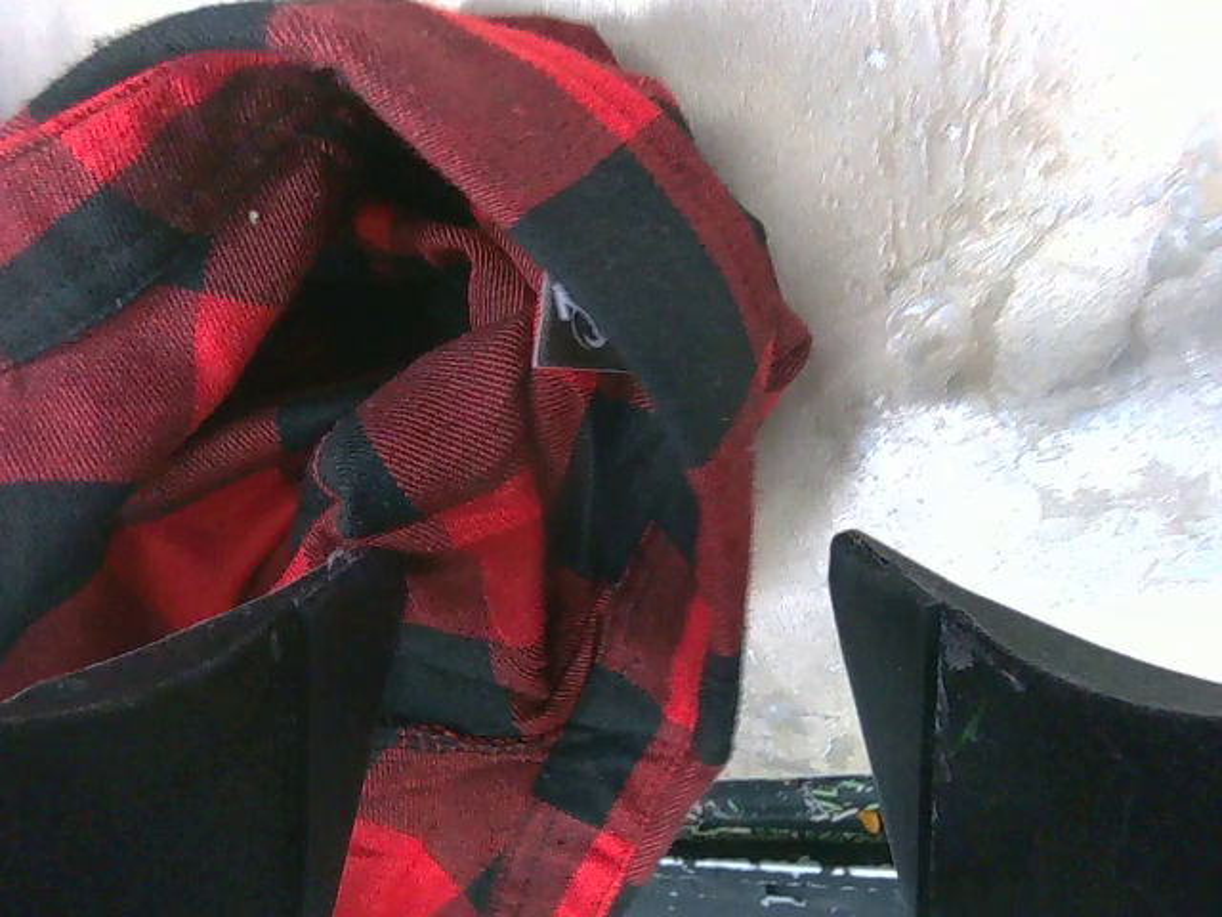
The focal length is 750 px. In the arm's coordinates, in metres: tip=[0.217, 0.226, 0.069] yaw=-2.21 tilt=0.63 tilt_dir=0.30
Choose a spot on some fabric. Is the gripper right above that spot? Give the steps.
Fabric: pixel (291, 224)
Going straight down, the gripper lands at: (617, 548)
Error right in the image: about -0.050 m
Error up in the image: about 0.062 m
Image right, in the arm's axes = (cos(yaw), sin(yaw)) = (cos(-2.21), sin(-2.21)) = (-0.597, -0.803)
Image up, in the arm's axes = (-sin(yaw), cos(yaw)) = (0.803, -0.597)
Move = error right * image right + error up * image up = -0.050 * (-0.597, -0.803) + 0.062 * (0.803, -0.597) = (0.080, 0.003) m
New position = tip + move = (0.217, 0.226) + (0.080, 0.003) = (0.297, 0.229) m
Length of the move = sqrt(0.080^2 + 0.003^2) = 0.080 m
Lined up (within 0.02 m)? 0.080 >= 0.02, so no
